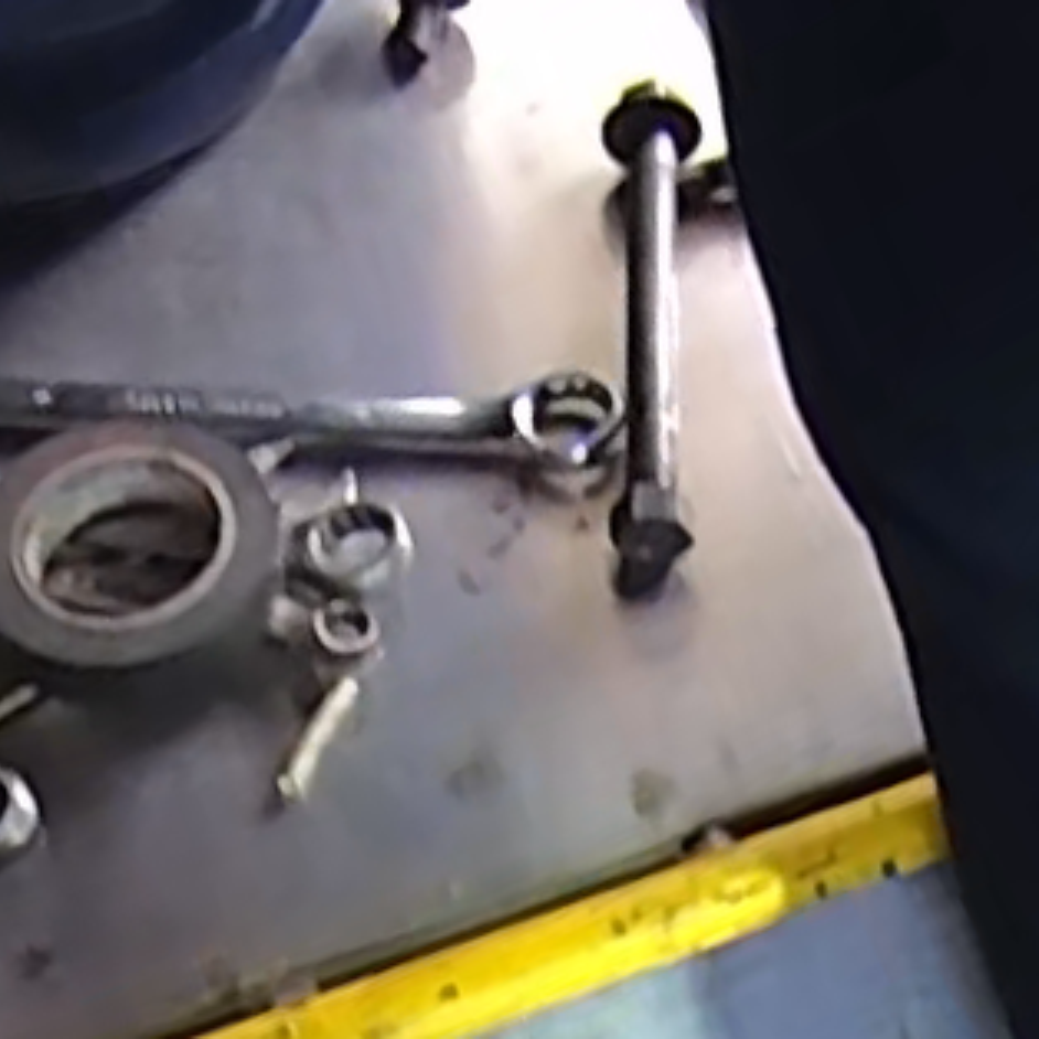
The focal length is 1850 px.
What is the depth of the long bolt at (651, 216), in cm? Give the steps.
Edges: (651, 82), (651, 595)
Real size ~ 12.0 cm
Size in the image = 595 - 82 = 513 px
Depth = focal length * real size / size in the image = 1850 * 12.0 / 513 = 43.3 cm
